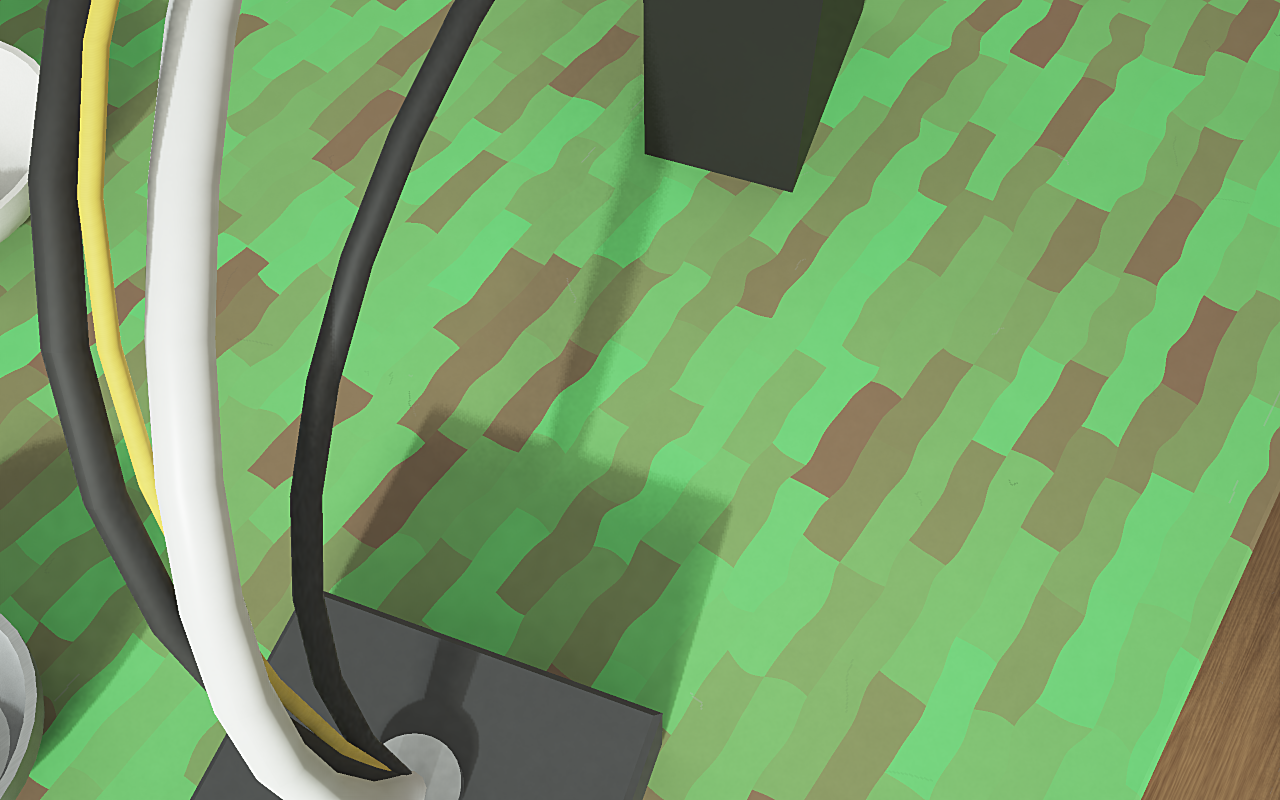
Operator: Check the photo: how much farther is the spot at pixel (x=835, y=49) than the spot at pixel (x=202, y=300)? Use millimeters. Return JSON.
Robot: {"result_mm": 266}
Operator: Is the spot at pixel (x=731, y=307) or the spot at pixel (x=192, y=527) the nearer one? Return JSON.
Robot: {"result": "spot at pixel (x=192, y=527)"}
Operator: Can you tell if the spot at pixel (x=391, y=708) is closer to the camera than the spot at pixel (x=24, y=117)? Return JSON.
Robot: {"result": true}
Operator: Checking: how far is the spot at pixel (x=202, y=300) from the spot at pixel (x=192, y=527)? Use millimeters. Return JSON.
Robot: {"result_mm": 37}
Operator: What distance separates the spot at pixel (x=1246, y=25) from the camera? Use millimeters. Return JSON.
Robot: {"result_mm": 495}
Operator: How far is it from the spot at pixel (x=731, y=307) over to the spot at pixel (x=835, y=49)? Use millimeters. Return JSON.
Robot: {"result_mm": 116}
